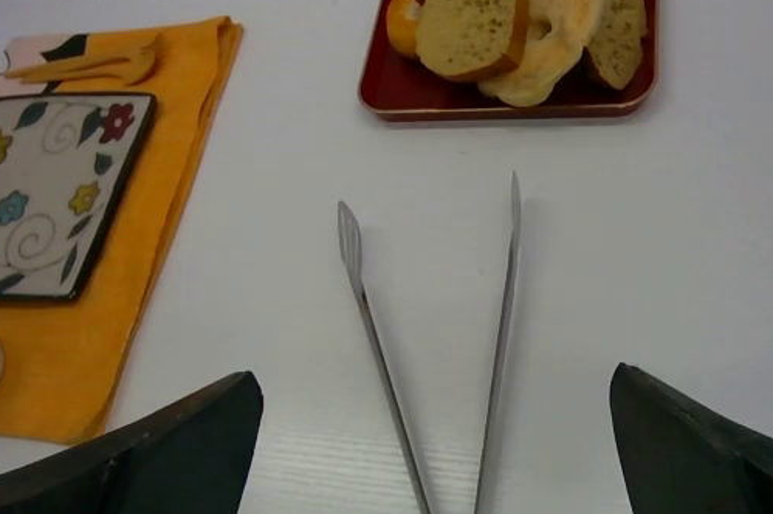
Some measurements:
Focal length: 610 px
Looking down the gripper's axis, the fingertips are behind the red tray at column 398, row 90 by 38.3 cm.
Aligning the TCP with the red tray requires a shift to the left.
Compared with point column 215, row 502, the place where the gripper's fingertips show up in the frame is higher.
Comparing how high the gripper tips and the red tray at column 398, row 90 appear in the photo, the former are lower.
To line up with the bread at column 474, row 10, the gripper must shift right.
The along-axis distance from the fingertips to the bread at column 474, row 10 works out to 36.7 cm.
